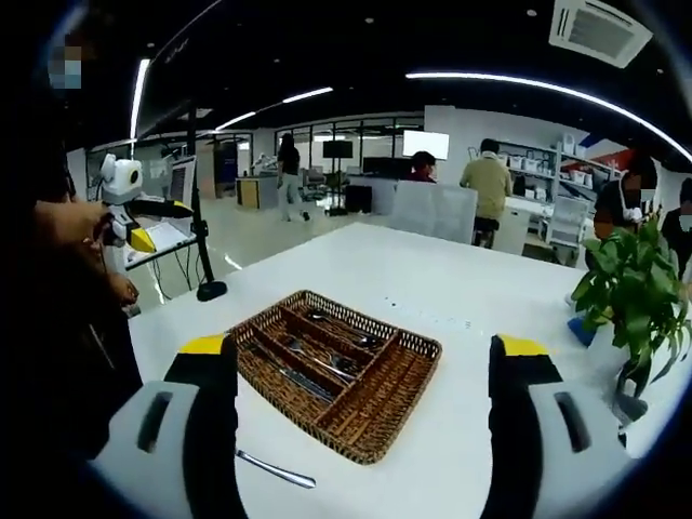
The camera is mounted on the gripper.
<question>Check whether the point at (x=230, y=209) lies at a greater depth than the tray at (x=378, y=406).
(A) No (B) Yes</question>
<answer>(B)</answer>
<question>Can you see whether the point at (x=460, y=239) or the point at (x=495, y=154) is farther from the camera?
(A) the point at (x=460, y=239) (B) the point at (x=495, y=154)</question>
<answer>(B)</answer>
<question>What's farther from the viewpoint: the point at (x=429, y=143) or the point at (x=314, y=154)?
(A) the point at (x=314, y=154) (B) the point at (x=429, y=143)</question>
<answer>(A)</answer>
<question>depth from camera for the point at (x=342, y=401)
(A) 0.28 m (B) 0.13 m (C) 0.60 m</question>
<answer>(A)</answer>
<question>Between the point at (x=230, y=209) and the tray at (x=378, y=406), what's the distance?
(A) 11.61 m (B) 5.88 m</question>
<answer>(B)</answer>
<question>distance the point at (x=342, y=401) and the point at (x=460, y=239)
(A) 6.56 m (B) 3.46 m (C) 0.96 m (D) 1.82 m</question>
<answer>(C)</answer>
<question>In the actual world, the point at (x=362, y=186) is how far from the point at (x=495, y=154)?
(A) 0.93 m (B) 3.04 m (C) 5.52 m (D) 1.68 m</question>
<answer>(B)</answer>
